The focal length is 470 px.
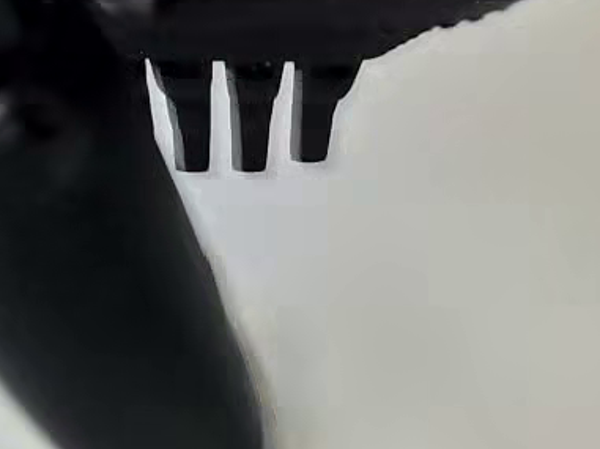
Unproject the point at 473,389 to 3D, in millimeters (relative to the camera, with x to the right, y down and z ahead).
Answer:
(77, 75, 238)

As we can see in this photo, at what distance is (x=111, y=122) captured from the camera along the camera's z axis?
0.222ft

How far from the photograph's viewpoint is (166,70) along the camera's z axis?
0.356 feet

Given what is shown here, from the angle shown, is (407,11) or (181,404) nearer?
(407,11)

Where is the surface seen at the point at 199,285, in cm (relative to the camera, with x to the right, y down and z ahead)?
(-2.2, 1.3, 10.0)

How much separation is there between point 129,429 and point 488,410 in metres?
0.181

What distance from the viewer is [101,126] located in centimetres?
6.7

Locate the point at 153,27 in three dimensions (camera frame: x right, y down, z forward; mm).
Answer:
(-20, -27, 62)

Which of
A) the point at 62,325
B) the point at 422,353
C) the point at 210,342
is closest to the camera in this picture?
the point at 62,325

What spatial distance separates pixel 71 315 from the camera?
0.271 ft

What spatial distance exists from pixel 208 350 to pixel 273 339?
0.428 feet

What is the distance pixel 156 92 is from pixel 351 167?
122 millimetres

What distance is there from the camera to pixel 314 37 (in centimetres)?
7.1

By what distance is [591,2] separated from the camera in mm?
286

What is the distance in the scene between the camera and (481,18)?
0.281 meters

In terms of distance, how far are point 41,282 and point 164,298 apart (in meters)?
0.024

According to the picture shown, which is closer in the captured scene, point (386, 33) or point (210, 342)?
point (386, 33)

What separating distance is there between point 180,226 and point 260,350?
155 millimetres

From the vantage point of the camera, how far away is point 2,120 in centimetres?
5.9

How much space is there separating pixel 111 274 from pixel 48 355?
0.023m

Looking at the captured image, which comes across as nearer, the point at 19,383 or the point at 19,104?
the point at 19,104

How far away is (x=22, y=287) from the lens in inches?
3.00

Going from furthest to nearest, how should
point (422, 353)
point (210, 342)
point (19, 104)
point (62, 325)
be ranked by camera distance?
1. point (422, 353)
2. point (210, 342)
3. point (62, 325)
4. point (19, 104)
